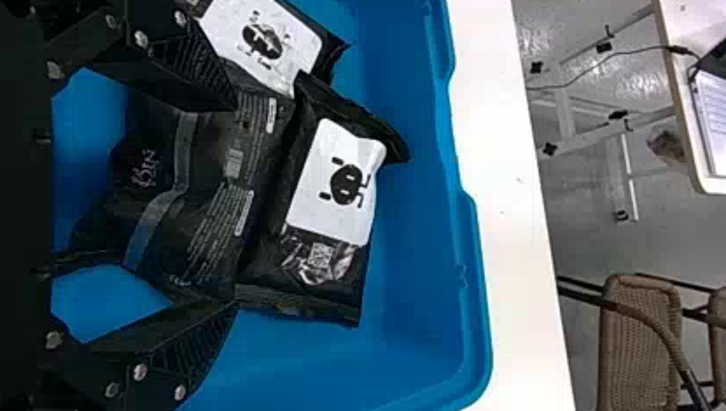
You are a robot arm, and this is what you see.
viewer distance to the point at (396, 18)	11 inches.
viewer distance to the point at (553, 49)	73 inches.
viewer distance to the point at (275, 226)	8 inches.
viewer distance to the point at (359, 144)	9 inches.
viewer distance to the point at (228, 49)	8 inches.
viewer distance to the point at (392, 235)	11 inches.
distance camera to the point at (683, 210)	92 inches.
real distance the point at (683, 210) to the point at (392, 235)	113 inches.
